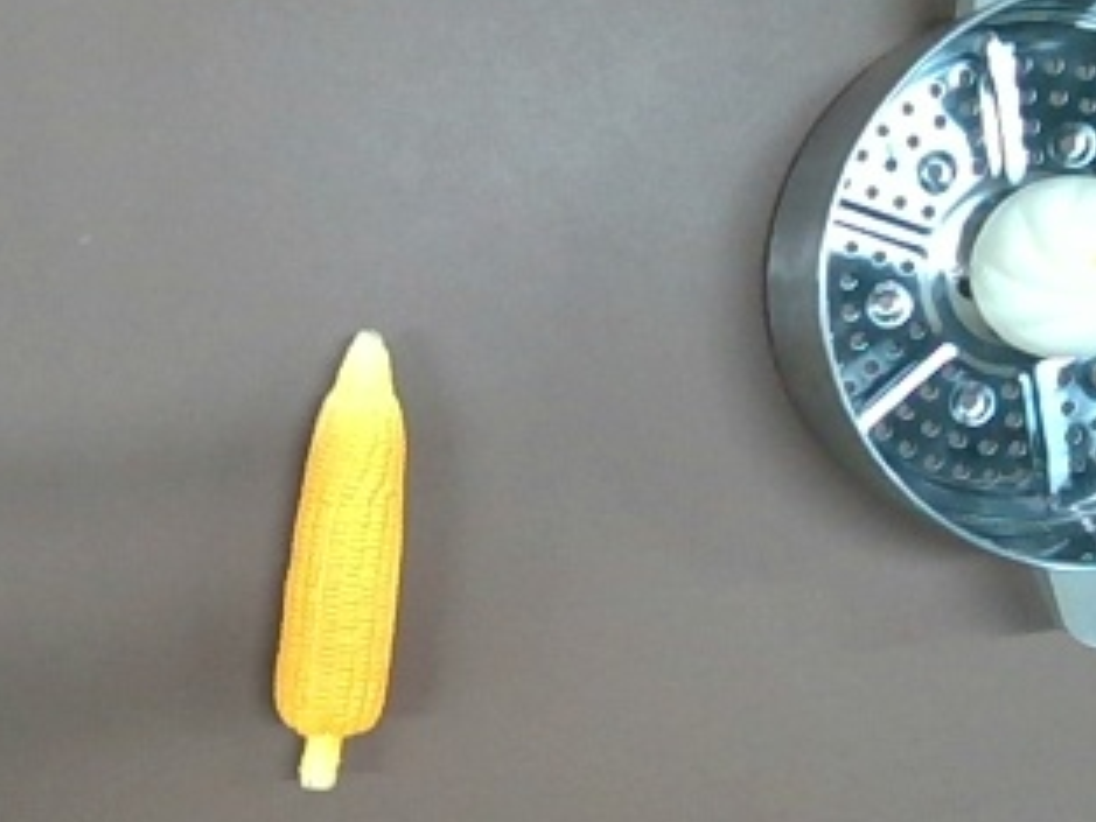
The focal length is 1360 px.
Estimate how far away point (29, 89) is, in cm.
59.4
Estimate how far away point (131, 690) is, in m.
0.638
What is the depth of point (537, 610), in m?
0.634
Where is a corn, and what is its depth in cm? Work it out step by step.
Position in the image: (337, 606)
Opposite edges: (319, 790), (370, 334)
Size in the image = √((370 - 319)² + (790 - 334)²) = 459 px
Physical size ≈ 21.1 cm
Depth = focal length · physical size / size in the image = 1360 · 21.1 / 459 = 62.5 cm
